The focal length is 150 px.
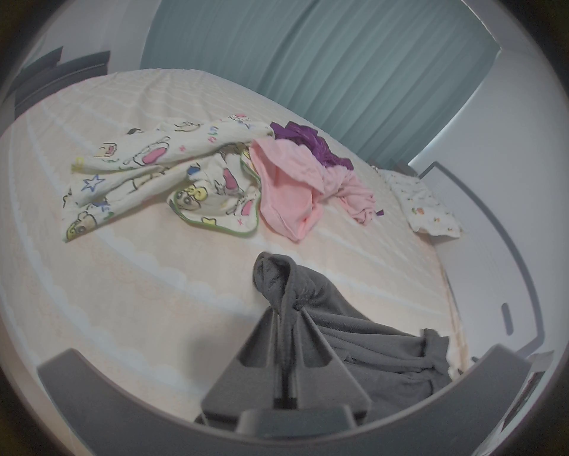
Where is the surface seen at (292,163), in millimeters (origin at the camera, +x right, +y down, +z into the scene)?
(11, -88, 200)

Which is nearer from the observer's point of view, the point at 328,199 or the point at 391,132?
the point at 328,199

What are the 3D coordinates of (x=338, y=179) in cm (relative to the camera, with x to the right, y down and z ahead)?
(11.2, -9.9, 29.8)

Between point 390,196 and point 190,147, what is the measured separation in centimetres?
96.0

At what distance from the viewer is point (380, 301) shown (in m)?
0.231

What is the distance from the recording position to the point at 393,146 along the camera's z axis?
1.240m

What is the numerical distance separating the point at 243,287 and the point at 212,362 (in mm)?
73

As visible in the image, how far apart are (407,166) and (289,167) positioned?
165.3 cm

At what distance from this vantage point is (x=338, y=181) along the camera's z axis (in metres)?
0.302

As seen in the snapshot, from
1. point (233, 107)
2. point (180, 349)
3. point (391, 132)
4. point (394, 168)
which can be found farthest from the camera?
point (394, 168)

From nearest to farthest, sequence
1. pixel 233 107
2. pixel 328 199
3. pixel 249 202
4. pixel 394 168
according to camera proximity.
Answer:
pixel 249 202, pixel 328 199, pixel 233 107, pixel 394 168

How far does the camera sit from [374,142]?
1261mm

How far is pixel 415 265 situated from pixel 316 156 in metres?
0.485

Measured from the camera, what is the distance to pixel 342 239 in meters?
0.274

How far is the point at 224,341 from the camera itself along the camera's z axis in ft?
0.348

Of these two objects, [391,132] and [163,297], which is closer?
[163,297]

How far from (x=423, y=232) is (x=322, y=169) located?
808 mm

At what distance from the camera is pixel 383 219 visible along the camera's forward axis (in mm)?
474

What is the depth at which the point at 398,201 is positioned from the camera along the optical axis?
0.784m

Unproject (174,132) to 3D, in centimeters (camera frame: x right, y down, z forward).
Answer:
(-14.0, -12.2, 15.1)

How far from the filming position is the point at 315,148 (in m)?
0.346

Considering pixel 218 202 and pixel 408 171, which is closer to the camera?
pixel 218 202

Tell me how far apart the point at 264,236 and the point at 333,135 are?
4.935 ft
